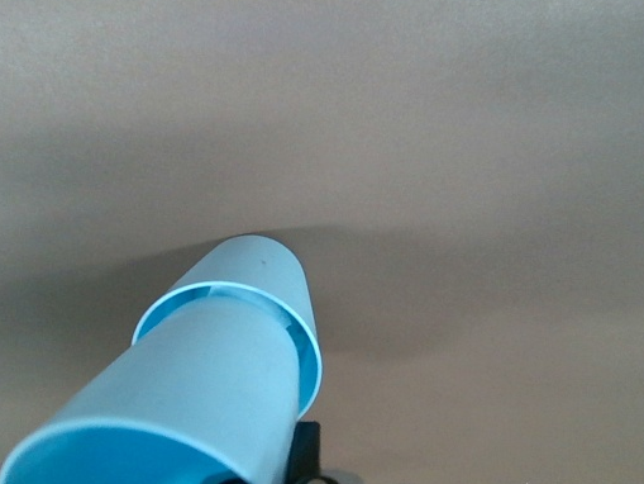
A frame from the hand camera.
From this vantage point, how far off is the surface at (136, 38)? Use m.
Approx. 0.225 meters

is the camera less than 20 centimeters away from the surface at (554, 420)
Nope

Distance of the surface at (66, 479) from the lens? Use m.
Approx. 0.138 meters

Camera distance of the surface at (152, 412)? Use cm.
Approx. 11.2 centimeters

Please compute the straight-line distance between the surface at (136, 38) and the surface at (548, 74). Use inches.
Approx. 7.4 inches

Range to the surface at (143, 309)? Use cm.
Approx. 27.3 centimeters

